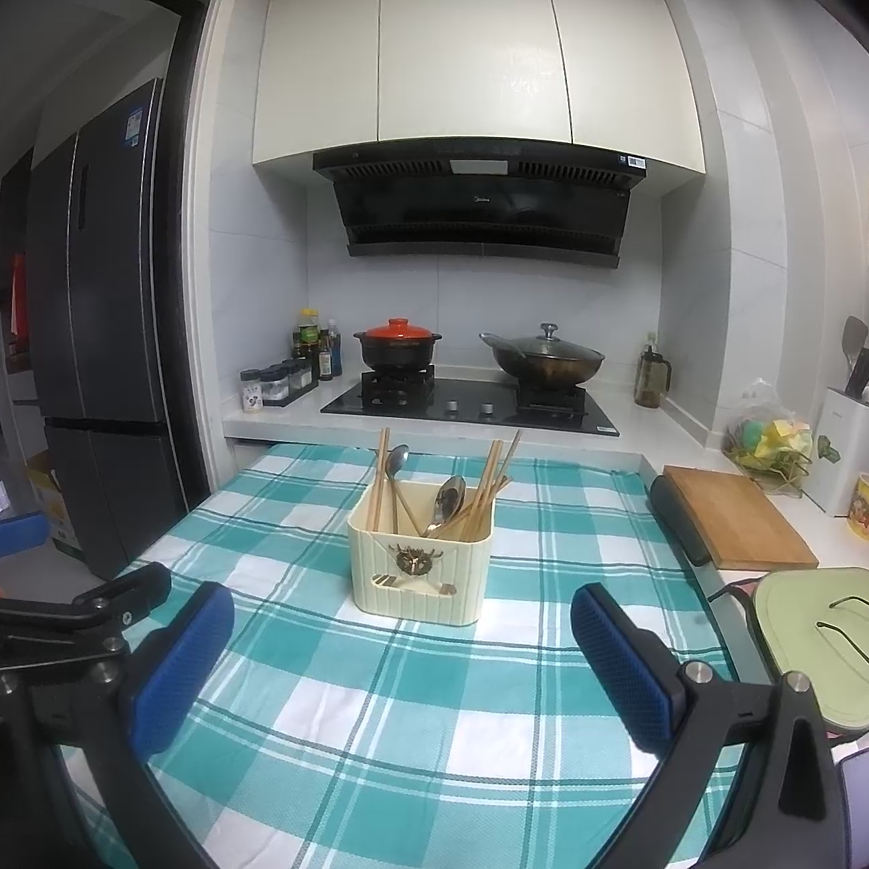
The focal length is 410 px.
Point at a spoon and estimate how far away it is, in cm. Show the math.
Position in the image: (450, 496)
Endpoints: (439, 528), (458, 475)
Apparent size = √((458 − 439)² + (528 − 475)²) = 56 px
Physical size ≈ 7.1 cm
Depth = focal length × physical size / apparent size = 410 × 7.1 / 56 = 52.0 cm
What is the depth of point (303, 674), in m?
0.395
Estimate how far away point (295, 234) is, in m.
1.235
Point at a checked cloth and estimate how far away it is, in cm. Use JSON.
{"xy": [342, 737], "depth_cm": 32.2}
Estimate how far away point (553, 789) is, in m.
0.258
